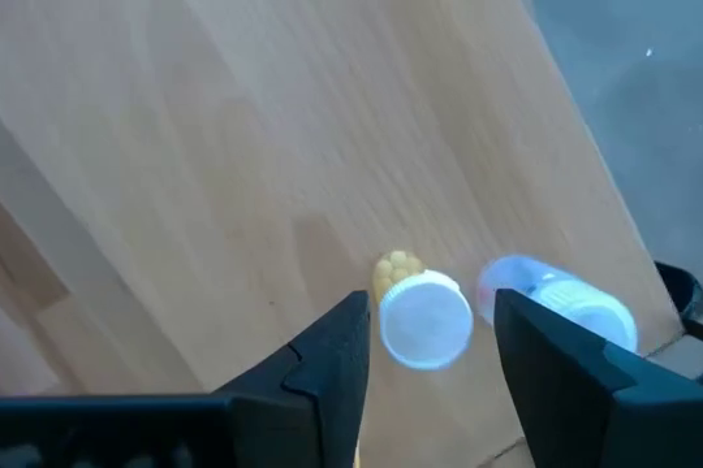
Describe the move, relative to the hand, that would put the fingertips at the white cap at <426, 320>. Relative to the jaws and in their own frame, the white cap at <426, 320> is 0.1 inches left, 0.3 inches down and 0.2 inches forward.
